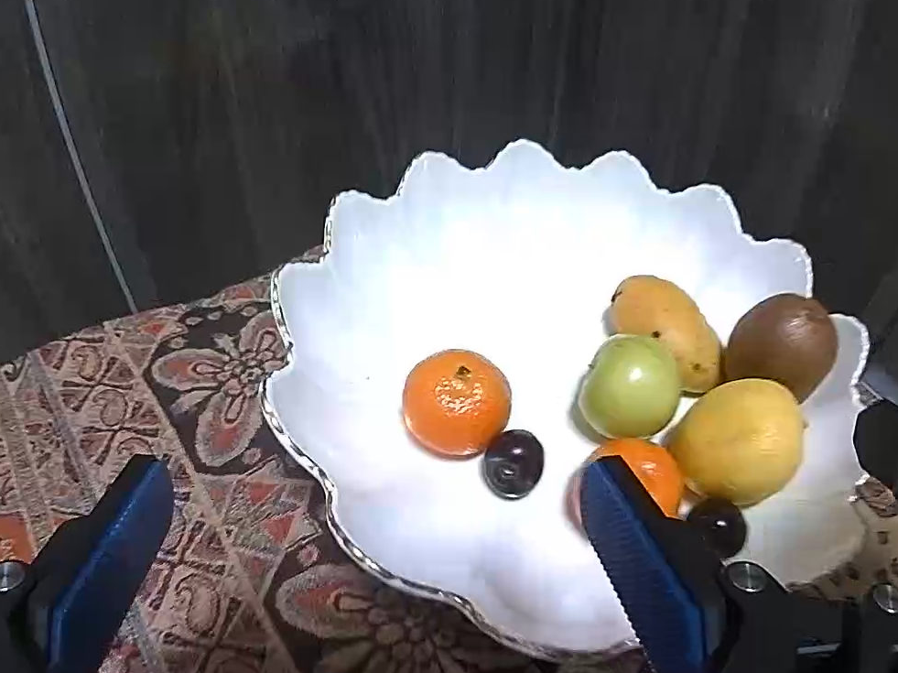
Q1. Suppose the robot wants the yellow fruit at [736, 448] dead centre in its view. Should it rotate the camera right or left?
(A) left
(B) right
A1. B

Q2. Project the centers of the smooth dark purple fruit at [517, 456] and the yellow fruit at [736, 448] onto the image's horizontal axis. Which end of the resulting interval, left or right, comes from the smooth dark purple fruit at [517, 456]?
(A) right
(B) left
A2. B

